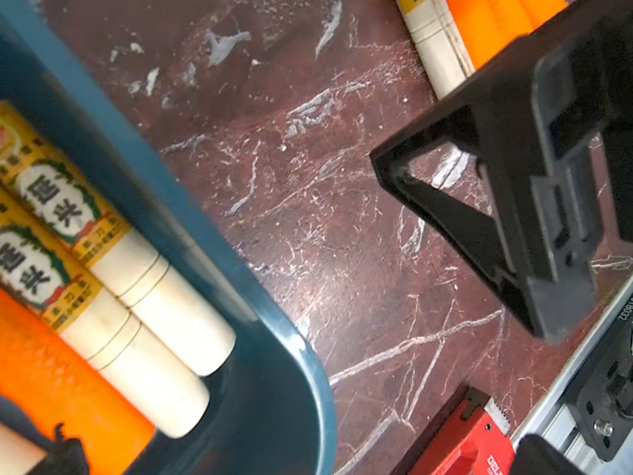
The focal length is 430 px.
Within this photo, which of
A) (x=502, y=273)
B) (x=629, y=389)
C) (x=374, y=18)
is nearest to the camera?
(x=502, y=273)

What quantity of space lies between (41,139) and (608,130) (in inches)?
6.99

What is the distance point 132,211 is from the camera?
0.569 feet

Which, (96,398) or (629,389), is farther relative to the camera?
(629,389)

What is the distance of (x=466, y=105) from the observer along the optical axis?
0.097 m

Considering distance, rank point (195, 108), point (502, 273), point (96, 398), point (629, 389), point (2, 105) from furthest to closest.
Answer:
point (629, 389)
point (195, 108)
point (96, 398)
point (2, 105)
point (502, 273)

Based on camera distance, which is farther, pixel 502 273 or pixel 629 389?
pixel 629 389

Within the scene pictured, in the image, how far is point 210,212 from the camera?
20.7cm

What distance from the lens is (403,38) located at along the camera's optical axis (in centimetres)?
25.0

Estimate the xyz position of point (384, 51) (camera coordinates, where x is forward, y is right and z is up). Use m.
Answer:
(0.245, 0.039, 0.101)

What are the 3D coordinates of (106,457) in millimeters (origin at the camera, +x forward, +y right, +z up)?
(175, -85, -82)

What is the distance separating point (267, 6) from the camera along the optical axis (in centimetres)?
21.1

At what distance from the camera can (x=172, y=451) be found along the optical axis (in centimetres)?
19.8

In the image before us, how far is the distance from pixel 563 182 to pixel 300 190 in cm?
14.9

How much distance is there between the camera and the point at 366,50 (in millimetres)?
239

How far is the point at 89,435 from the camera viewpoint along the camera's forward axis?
6.71 inches

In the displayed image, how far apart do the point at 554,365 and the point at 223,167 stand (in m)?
0.281

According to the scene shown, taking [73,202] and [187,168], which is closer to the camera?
[73,202]

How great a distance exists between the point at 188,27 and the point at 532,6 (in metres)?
0.216

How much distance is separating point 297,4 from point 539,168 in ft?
0.575

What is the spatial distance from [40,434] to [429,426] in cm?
21.4

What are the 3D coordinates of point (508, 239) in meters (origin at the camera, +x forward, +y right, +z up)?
(0.102, 0.044, 0.000)

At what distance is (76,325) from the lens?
0.527ft
